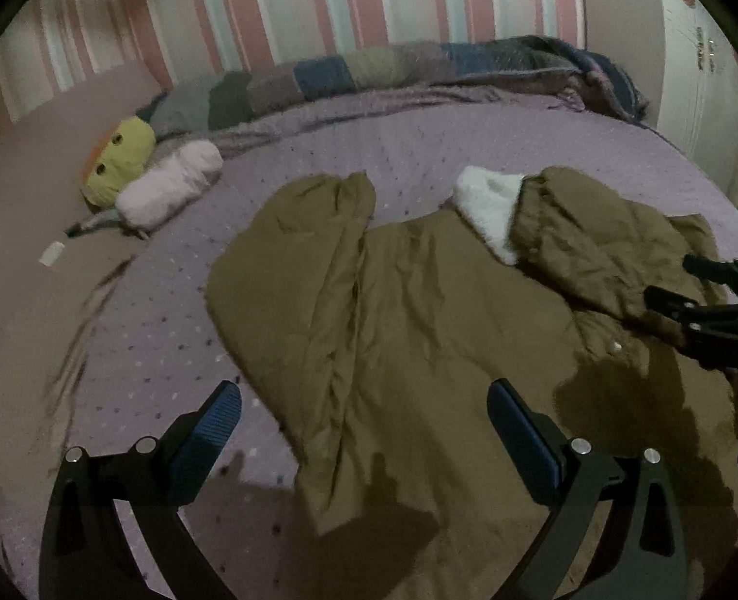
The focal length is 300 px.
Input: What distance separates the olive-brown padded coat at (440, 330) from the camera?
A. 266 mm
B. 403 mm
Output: A
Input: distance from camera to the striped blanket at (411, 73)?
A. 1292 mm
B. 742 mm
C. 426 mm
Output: B
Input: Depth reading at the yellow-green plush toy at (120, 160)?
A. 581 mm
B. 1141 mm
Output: A
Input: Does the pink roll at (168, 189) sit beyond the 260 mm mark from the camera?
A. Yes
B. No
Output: A
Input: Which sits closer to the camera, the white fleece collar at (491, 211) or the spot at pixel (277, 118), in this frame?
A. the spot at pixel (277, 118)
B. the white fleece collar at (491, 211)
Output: B
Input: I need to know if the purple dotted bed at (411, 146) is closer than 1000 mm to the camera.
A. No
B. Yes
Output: B
